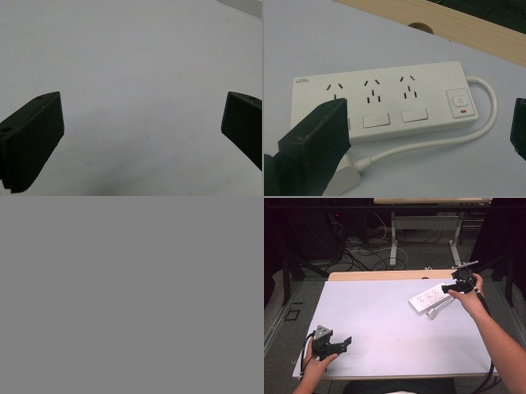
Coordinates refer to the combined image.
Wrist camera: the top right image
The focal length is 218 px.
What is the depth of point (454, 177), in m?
0.249
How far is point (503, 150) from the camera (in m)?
0.269
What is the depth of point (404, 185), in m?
0.240
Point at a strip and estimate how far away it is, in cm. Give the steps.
Pixel: (385, 104)
Endpoints: (380, 69), (386, 138)
Apparent span = sqrt((386 - 380)^2 + (138 - 69)^2) = 69 px
Physical span: about 8.6 cm
Distance = focal length * physical span / apparent span = 218 * 8.6 / 69 = 27.2 cm
